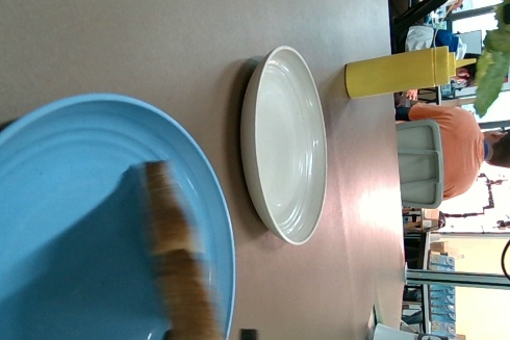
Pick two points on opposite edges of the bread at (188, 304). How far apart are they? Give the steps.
Physical size ~ 1.6 cm
Edges: (165, 310), (210, 299)
Size in pixels = sqrt((210 - 165)**2 + (310 - 299)**2) = 46 px
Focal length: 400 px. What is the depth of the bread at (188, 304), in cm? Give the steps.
Distance = focal length * physical size / size in pixels = 400 * 1.6 / 46 = 13.9 cm
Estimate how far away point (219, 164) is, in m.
0.333
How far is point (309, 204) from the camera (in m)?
0.486
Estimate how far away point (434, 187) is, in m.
2.094
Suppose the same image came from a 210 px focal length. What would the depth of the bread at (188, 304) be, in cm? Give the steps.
Distance = focal length * physical size / size in pixels = 210 * 1.6 / 46 = 7.3 cm
